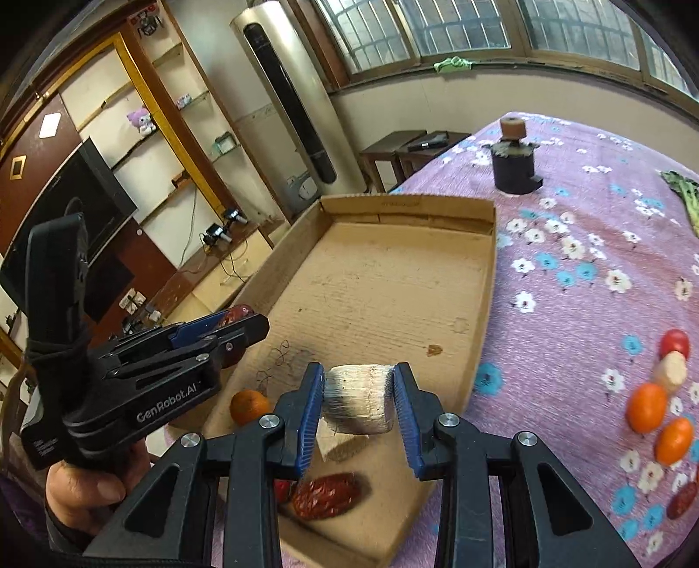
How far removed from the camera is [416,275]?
23.6cm

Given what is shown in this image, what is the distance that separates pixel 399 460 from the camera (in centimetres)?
14.7

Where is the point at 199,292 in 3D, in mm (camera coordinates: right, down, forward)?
(-969, -51, 1464)

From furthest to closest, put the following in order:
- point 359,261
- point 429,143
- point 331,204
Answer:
point 429,143 → point 331,204 → point 359,261

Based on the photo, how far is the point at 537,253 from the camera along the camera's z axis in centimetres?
21.0

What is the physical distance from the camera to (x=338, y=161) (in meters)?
1.71

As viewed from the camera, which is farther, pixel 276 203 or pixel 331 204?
pixel 276 203

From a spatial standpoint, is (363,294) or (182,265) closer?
(363,294)

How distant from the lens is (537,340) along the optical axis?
0.16 metres

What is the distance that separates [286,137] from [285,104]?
0.42m

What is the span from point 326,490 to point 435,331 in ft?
0.44

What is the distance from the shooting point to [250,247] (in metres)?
1.58

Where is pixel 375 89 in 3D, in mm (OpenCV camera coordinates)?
(119, -1344, 1318)

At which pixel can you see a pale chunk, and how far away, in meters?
(338, 443), 0.153 meters

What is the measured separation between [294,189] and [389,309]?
2.09 m

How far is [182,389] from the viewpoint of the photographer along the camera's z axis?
0.302 ft

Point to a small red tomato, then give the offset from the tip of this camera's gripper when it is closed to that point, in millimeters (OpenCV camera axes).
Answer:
(283, 489), offset (-48, 83, 7)

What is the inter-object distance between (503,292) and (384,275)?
10.9 cm

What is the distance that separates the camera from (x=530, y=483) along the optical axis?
0.05 meters
